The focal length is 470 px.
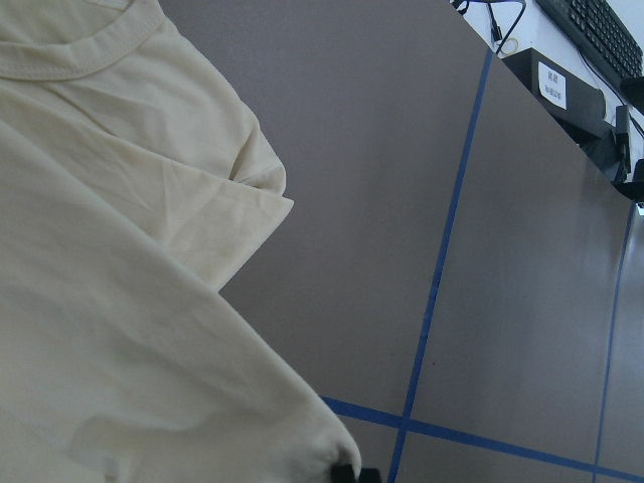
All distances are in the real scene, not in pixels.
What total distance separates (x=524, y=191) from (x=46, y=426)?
514 millimetres

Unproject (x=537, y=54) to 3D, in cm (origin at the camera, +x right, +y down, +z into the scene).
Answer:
(30.2, -26.6, 65.4)

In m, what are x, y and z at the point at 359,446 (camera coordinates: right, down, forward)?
(0.030, 0.160, 0.372)

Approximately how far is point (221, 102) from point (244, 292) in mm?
127

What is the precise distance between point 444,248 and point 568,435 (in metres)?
0.334

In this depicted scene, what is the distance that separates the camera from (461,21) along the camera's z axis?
48.2 cm

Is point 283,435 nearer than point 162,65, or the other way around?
point 283,435

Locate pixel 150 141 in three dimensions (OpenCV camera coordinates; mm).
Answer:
(-103, -61, 279)

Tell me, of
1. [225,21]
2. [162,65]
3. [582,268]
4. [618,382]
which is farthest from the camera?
[618,382]

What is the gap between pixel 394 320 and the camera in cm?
40.2

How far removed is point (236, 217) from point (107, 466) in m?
0.147

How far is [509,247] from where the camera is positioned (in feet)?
1.706

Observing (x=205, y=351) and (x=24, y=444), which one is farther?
(x=24, y=444)

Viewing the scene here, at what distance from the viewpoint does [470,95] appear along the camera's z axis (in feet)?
1.595

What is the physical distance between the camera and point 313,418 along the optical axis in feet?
0.589

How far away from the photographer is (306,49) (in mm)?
356

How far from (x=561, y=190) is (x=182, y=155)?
50.4 centimetres

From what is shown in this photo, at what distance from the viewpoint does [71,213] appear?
0.625 ft

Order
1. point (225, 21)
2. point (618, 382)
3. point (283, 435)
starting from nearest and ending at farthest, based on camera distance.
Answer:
point (283, 435), point (225, 21), point (618, 382)

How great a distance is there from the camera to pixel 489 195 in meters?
0.499

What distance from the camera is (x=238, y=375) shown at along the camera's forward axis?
0.191m

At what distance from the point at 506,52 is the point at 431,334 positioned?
0.492 m

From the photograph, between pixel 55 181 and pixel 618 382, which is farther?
pixel 618 382
